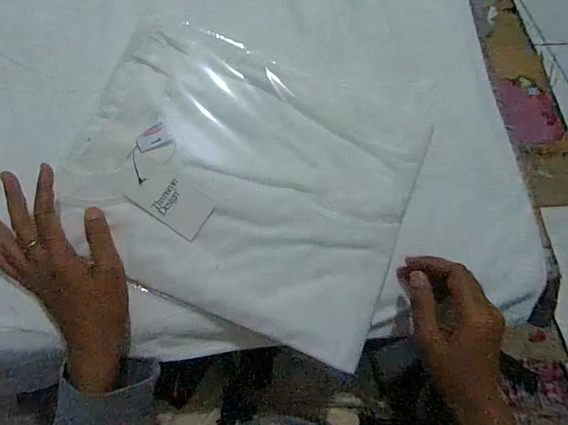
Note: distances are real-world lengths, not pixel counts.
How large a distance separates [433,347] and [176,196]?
26.2cm

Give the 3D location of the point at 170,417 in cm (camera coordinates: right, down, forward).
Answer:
(-12.8, 23.0, 42.7)

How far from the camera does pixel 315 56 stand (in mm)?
423

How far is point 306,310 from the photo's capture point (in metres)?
0.352

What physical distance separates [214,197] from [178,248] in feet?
0.189

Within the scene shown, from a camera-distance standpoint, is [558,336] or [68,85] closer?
[68,85]

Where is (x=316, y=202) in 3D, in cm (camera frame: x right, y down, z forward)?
(3.0, -1.0, 37.0)

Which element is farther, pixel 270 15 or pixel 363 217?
pixel 270 15

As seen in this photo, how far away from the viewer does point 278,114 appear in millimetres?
384

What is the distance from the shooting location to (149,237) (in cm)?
34.3

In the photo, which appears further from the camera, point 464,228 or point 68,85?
point 464,228

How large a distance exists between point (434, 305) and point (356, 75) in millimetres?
247

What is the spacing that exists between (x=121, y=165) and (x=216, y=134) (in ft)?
0.315

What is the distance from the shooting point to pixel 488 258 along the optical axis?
0.407 metres

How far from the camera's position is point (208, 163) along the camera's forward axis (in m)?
0.359

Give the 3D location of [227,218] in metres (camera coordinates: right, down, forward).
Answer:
(-0.054, 0.006, 0.355)

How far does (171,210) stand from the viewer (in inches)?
13.76

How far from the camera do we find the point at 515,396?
65.5 cm

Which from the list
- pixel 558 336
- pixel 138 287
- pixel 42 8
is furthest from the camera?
pixel 558 336

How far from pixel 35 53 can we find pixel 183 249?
26.2 centimetres

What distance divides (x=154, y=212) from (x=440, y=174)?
0.296 m

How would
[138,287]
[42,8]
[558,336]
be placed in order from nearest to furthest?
[138,287] < [42,8] < [558,336]

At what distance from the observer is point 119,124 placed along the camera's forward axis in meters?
0.351
